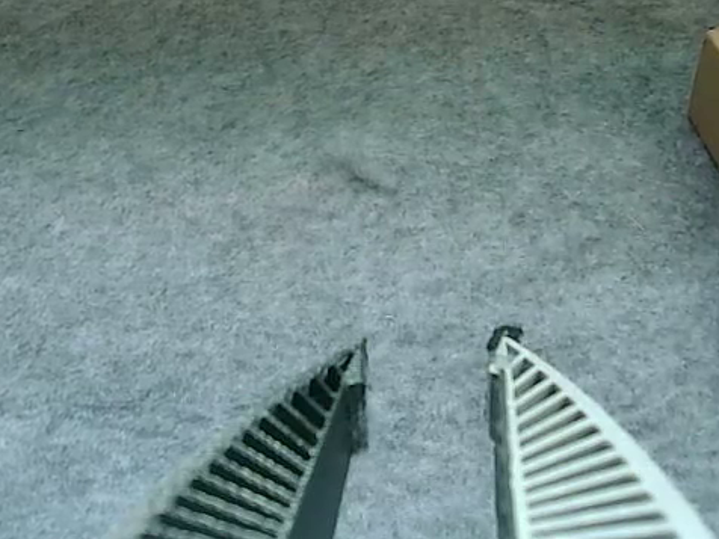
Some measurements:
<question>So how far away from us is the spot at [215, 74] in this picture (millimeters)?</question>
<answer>about 330 mm</answer>
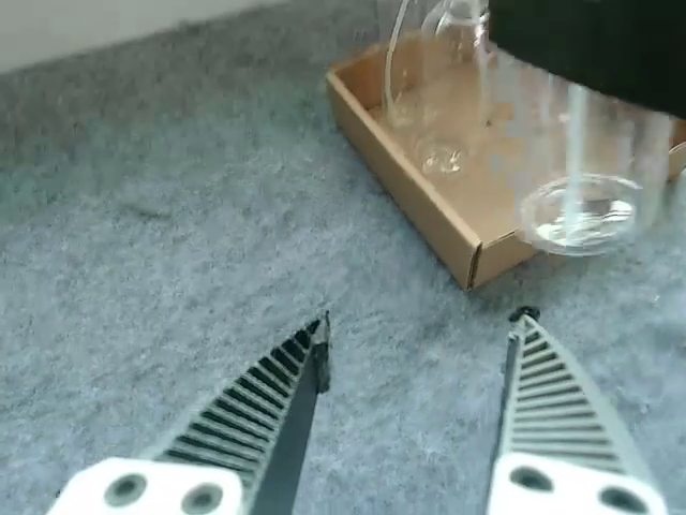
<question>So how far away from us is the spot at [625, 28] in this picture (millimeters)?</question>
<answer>about 71 mm</answer>
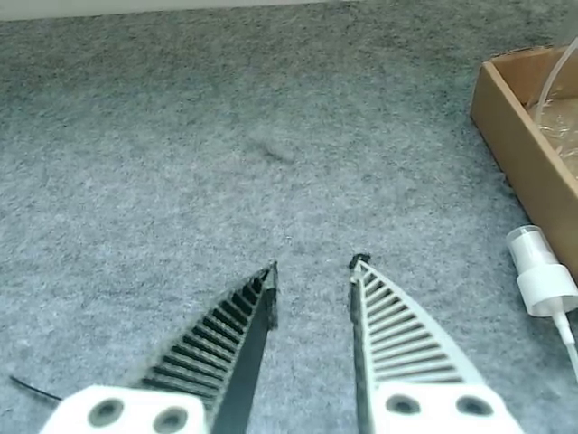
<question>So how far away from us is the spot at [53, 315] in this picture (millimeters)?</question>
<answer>about 226 mm</answer>
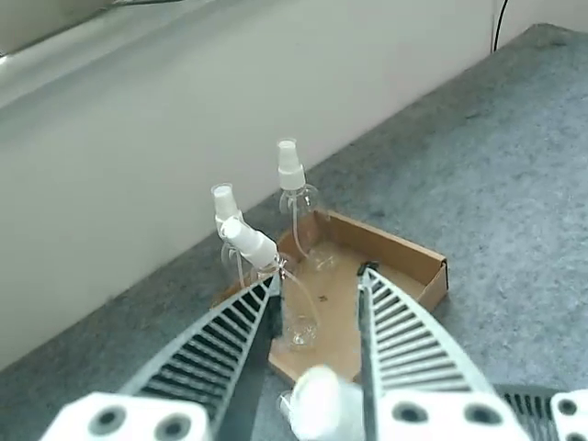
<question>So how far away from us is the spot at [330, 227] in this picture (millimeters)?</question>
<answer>about 431 mm</answer>
